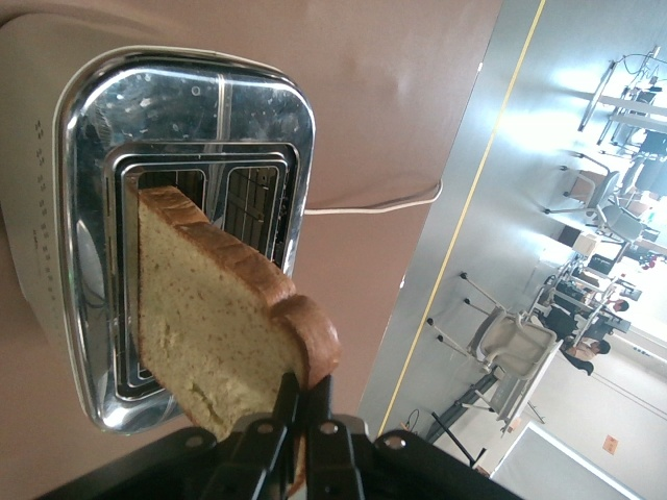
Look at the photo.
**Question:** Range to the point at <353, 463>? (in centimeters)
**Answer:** Looks like 9.8 cm.

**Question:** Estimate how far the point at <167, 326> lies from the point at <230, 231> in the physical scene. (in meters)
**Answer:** Roughly 0.105 m.

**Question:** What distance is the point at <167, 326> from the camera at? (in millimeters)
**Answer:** Looks like 218 mm.

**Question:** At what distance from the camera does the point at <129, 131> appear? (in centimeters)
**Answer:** The point at <129, 131> sits about 18.6 cm away.

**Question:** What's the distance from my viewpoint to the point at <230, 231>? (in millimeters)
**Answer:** It's 306 mm away.

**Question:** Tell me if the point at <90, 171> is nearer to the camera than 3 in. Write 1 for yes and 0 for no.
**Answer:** 0

